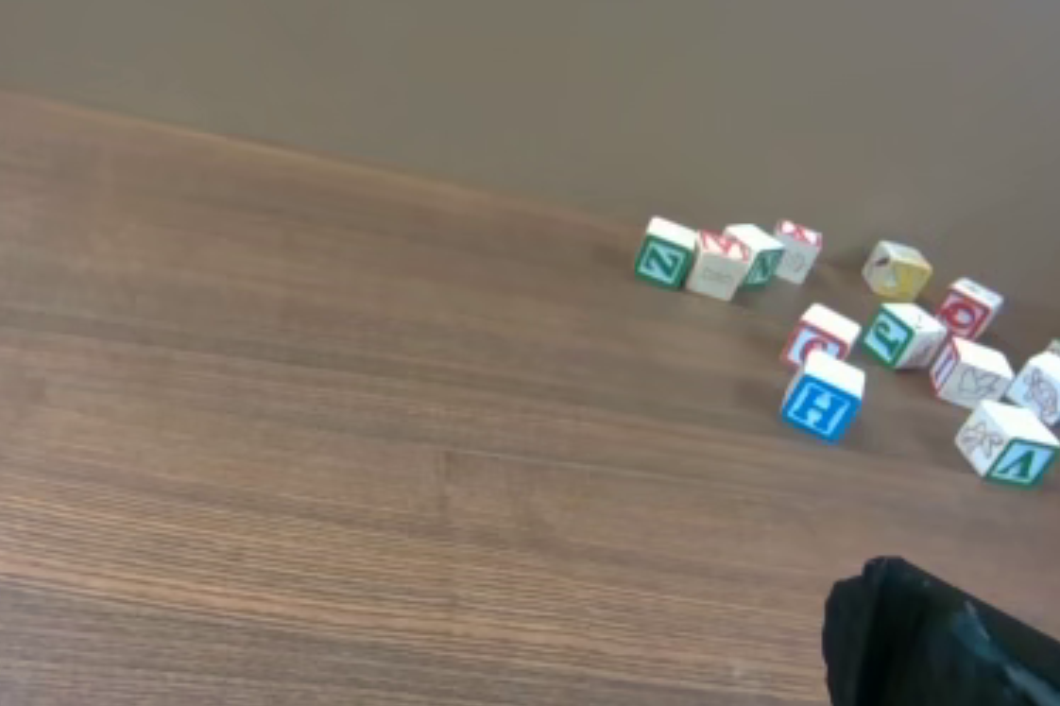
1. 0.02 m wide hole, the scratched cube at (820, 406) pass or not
no
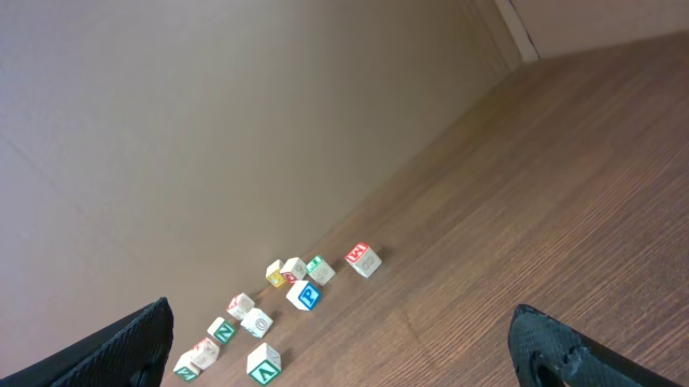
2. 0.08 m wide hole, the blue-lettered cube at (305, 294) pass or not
yes
